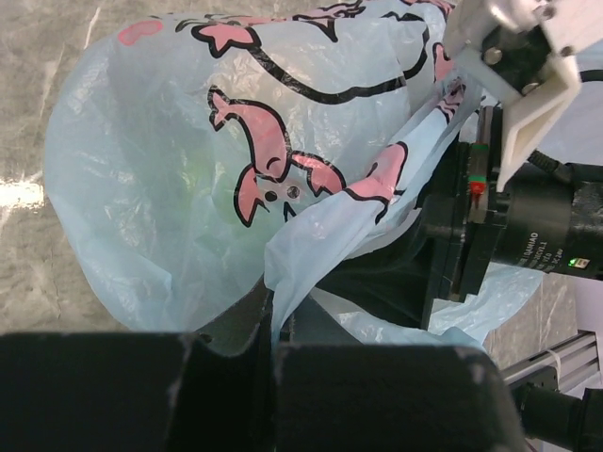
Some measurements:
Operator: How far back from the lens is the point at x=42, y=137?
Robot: I'd say 8.4in.
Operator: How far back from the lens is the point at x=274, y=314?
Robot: I'd say 3.7in.
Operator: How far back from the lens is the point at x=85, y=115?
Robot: I'd say 7.5in.
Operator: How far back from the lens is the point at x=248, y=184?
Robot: I'd say 6.7in.
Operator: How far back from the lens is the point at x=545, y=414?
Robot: I'd say 17.6in.
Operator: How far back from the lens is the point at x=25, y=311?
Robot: I'd say 8.1in.
